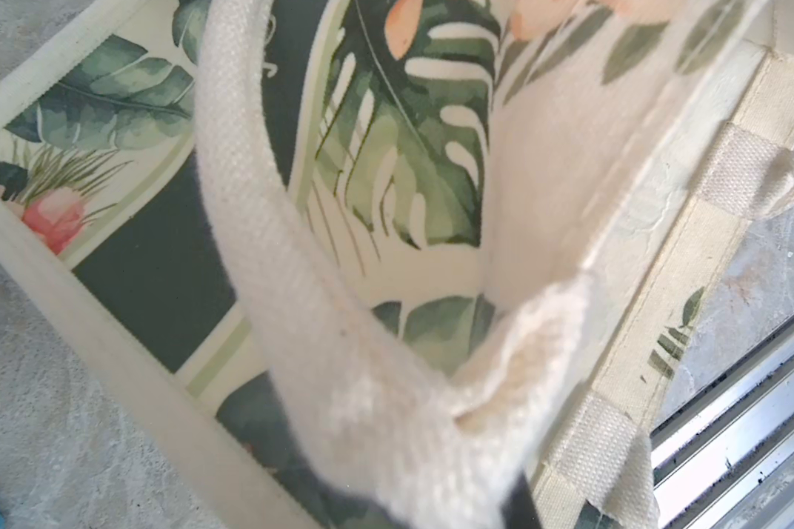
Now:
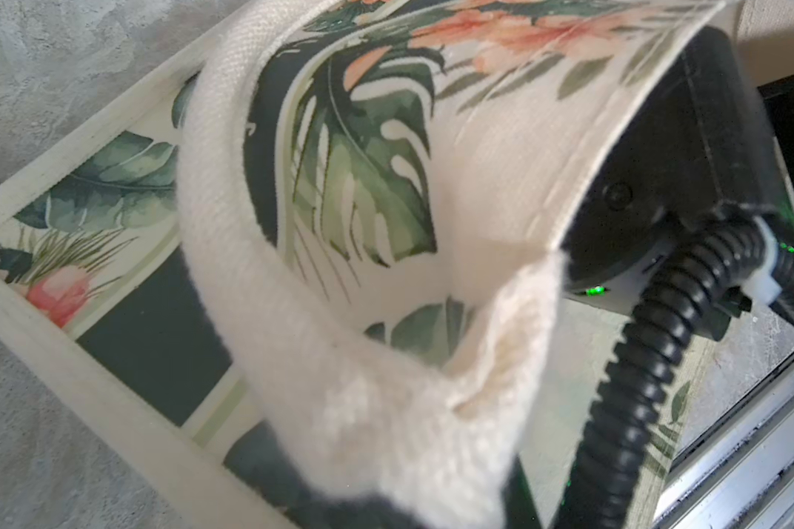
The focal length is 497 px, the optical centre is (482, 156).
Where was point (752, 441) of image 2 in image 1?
[776, 377]
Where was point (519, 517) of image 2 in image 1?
on the gripper
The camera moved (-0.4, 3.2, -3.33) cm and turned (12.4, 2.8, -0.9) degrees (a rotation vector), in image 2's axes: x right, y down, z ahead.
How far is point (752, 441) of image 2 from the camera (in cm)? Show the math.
In image 1: (776, 377)
Lens distortion: small, but non-square pixels can throw off triangulation
Depth by eye: about 35.7 cm
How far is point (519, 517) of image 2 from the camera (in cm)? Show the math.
In image 1: it moves with the camera, so can't triangulate
Depth by eye: about 6.5 cm
